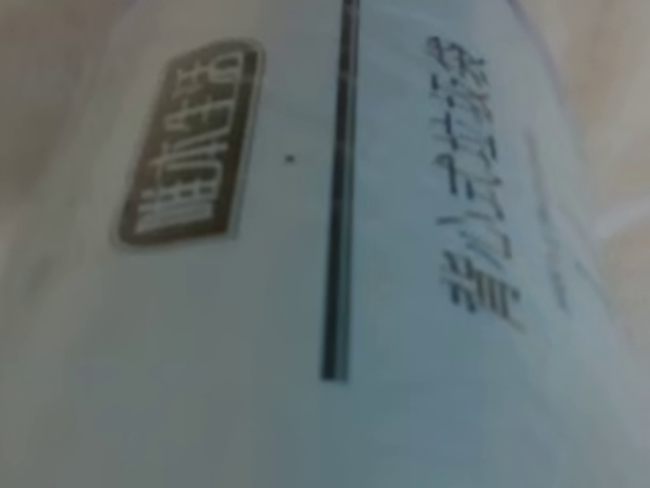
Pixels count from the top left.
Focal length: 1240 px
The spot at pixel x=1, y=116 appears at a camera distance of 0.209 meters.
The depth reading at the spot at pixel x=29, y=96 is 0.208 meters.
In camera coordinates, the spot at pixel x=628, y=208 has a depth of 0.221 meters.
